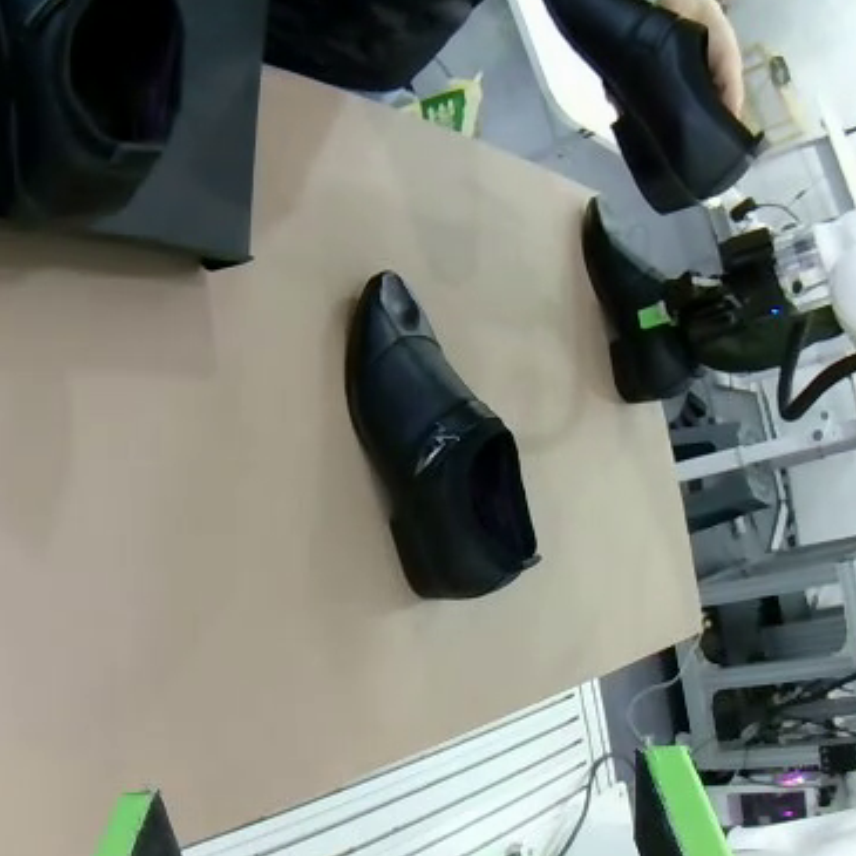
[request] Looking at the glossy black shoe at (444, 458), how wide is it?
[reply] 0.10 metres
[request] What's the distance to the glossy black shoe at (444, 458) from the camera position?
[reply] 0.62 metres
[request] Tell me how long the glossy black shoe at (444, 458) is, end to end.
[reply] 0.27 metres
